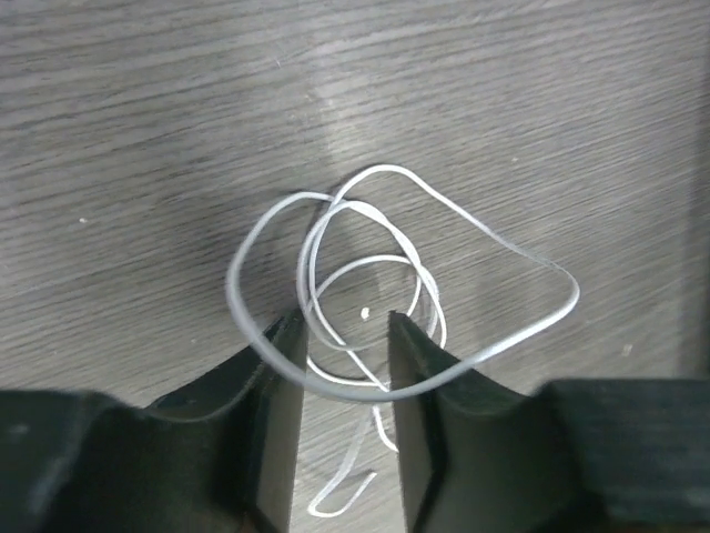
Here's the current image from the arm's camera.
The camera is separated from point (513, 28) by 14.4 centimetres.
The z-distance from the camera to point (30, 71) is 9.8 centimetres.
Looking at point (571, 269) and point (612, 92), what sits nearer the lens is point (612, 92).
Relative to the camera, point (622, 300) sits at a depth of 23.5 centimetres.
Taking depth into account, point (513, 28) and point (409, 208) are 6.8 centimetres apart.
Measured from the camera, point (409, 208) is 15.5 centimetres away.
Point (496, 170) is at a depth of 16.4 centimetres.
